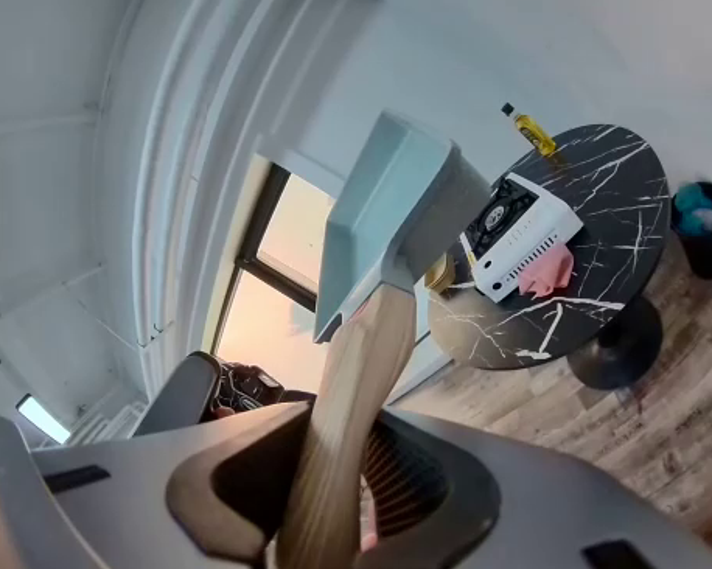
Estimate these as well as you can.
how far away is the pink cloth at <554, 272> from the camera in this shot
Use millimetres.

388 millimetres

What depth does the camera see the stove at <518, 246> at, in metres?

0.456 metres

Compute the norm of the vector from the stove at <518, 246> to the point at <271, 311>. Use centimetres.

212.5 centimetres

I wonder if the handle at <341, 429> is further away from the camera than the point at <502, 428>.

nope

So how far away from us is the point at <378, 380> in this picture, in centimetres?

9.2 centimetres

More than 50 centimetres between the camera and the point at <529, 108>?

yep

